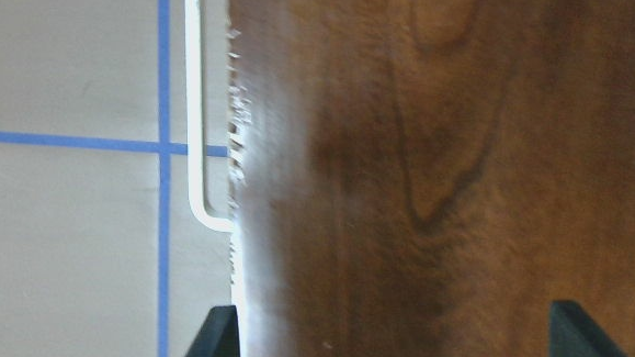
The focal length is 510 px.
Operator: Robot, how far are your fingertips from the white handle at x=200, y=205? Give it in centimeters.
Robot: 35.5
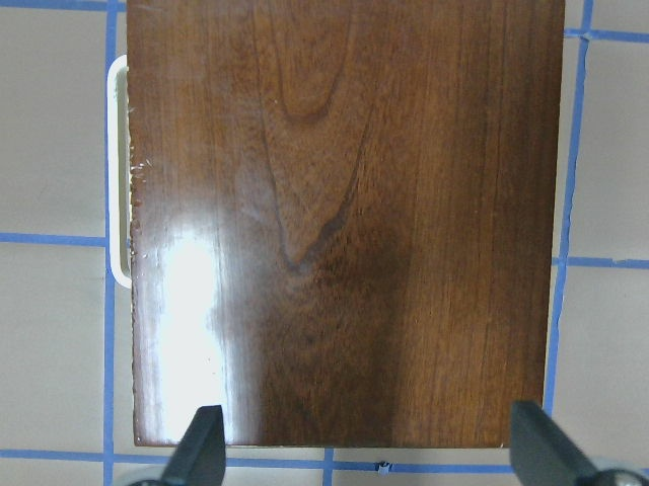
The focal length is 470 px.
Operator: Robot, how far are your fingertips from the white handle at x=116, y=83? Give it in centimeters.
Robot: 33.2
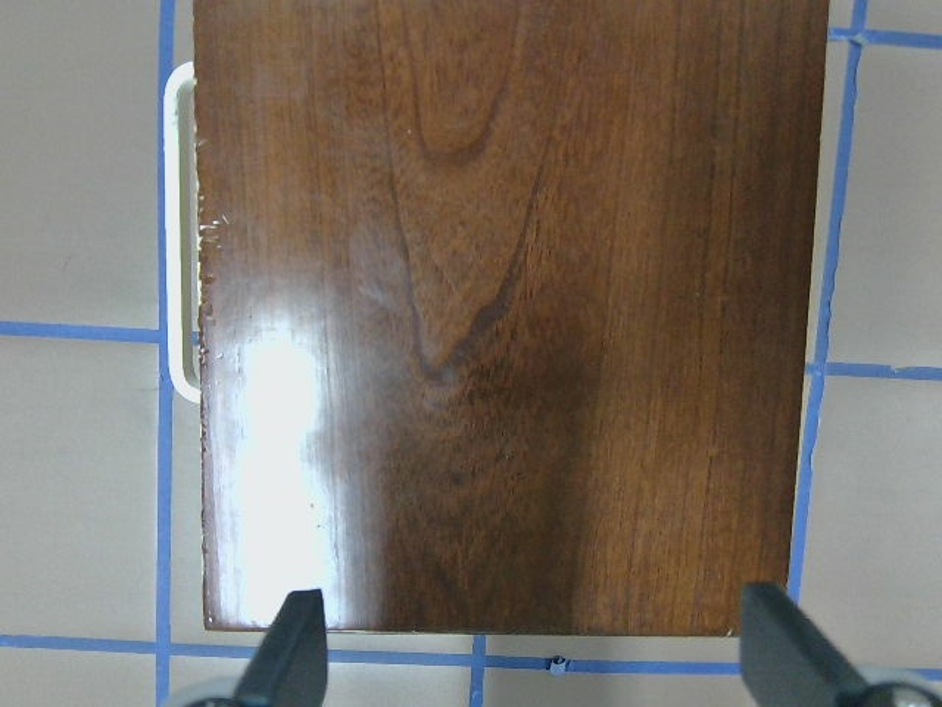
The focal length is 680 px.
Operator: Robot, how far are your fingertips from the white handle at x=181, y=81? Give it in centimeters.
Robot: 33.2
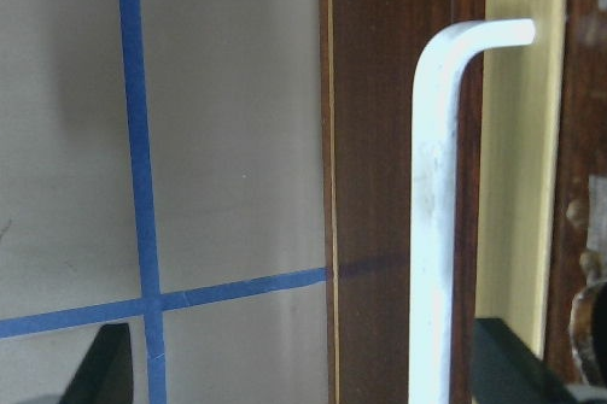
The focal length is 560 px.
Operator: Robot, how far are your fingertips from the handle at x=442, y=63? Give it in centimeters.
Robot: 8.6
